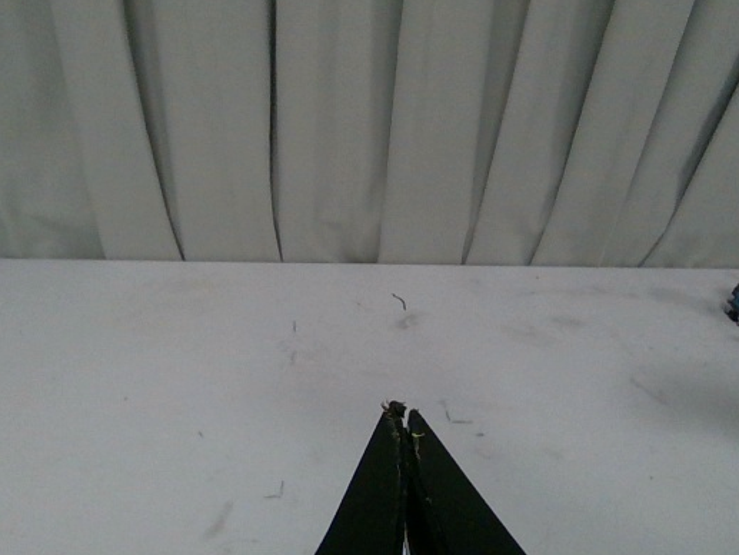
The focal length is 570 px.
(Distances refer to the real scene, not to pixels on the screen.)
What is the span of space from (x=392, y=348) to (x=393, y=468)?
1.616 ft

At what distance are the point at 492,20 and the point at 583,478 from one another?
410 mm

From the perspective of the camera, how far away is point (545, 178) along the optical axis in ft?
2.12

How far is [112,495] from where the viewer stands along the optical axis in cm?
40.1

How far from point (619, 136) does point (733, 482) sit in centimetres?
34.2

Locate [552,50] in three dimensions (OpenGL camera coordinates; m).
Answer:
(0.176, 0.218, -0.559)

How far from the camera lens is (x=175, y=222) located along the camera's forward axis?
66.8cm

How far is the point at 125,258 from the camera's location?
0.69m

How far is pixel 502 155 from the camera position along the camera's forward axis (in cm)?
62.0

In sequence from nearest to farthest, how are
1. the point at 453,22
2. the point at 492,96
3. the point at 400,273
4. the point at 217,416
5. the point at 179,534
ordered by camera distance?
1. the point at 179,534
2. the point at 217,416
3. the point at 453,22
4. the point at 492,96
5. the point at 400,273

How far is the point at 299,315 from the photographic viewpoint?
0.61 meters

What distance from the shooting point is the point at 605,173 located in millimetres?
630

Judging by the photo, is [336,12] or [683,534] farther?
[336,12]

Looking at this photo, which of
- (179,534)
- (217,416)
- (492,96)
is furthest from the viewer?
(492,96)

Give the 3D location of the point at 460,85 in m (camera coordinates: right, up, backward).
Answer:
(0.090, 0.189, -0.570)

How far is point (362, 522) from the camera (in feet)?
0.23

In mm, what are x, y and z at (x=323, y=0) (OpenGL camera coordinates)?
(-43, 255, -528)

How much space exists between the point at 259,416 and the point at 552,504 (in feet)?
0.79

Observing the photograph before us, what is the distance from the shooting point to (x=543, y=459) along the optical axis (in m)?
0.45

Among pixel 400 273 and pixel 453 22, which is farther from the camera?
pixel 400 273

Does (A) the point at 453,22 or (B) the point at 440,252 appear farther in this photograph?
(B) the point at 440,252

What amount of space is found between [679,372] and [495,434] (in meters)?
0.21

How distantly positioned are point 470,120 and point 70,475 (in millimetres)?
486
